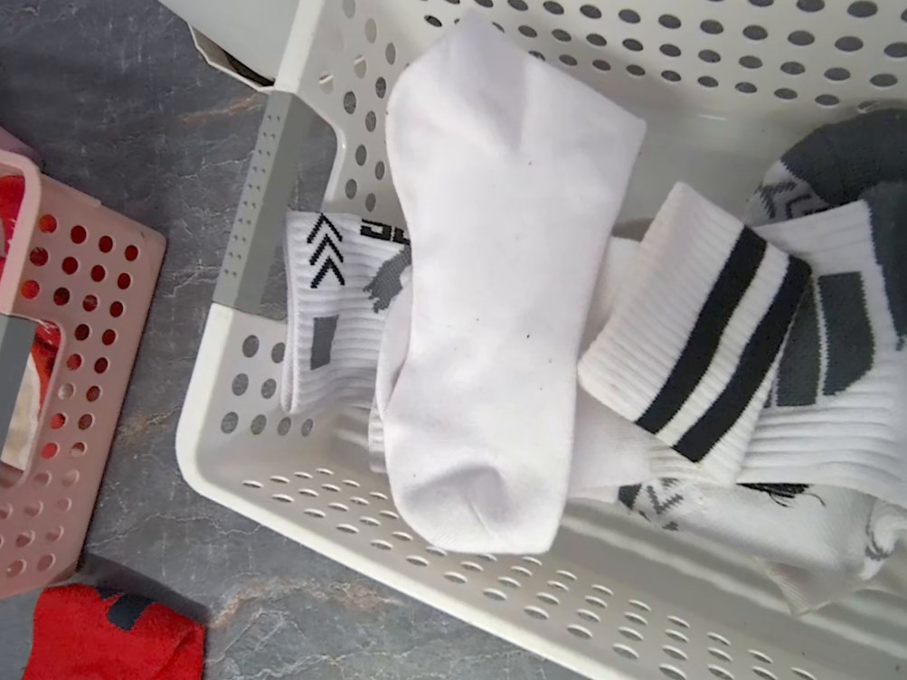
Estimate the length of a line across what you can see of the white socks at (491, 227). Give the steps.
True size ≈ 16.1 cm
Opposite edges: (424, 539), (529, 56)
Size in the image = √((529 − 424)² + (539 − 56)²) = 494 px
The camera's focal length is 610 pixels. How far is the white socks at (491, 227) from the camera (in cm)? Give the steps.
Depth = focal length × true size ÷ size in the image = 610 × 16.1 ÷ 494 = 19.9 cm
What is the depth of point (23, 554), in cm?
30.6
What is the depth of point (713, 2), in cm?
20.0
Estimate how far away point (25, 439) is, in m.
0.295
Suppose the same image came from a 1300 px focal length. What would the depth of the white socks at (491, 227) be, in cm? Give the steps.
Depth = focal length × true size ÷ size in the image = 1300 × 16.1 ÷ 494 = 42.4 cm
